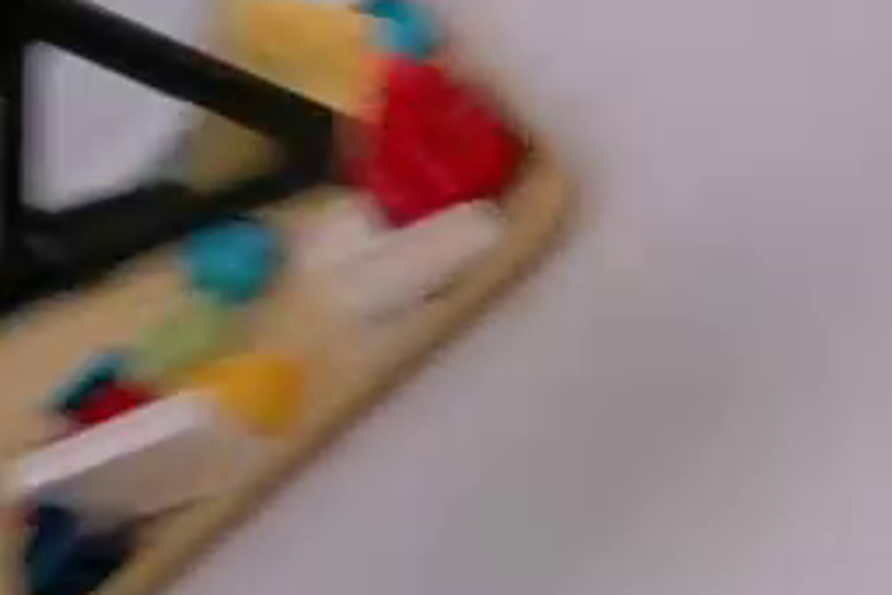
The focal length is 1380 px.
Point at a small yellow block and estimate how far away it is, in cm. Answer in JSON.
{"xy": [260, 383], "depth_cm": 49.7}
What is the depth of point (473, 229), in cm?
48.7
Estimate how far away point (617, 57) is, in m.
0.547
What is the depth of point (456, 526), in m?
0.418
